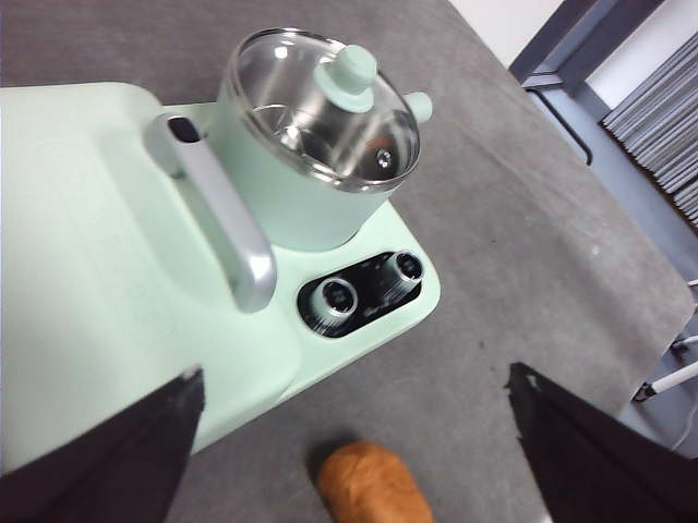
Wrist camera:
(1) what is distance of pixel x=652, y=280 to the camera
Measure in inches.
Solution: roughly 30.9 inches
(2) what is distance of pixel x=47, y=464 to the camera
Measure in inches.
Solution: roughly 3.2 inches
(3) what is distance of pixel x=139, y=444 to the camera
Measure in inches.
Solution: roughly 3.6 inches
